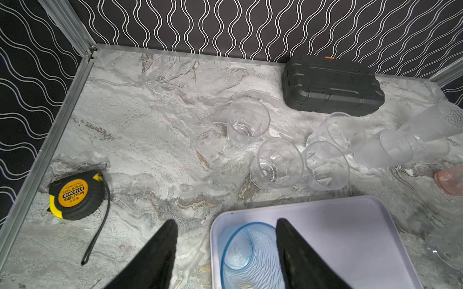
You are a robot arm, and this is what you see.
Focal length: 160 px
Q1. What lateral correction lines the TCP up with the tape measure? A rough figure will do.
A1. 25cm left

Q2. In gripper-forward terms, how far away is the tape measure from the tips? A rough figure will do.
A2. 13cm

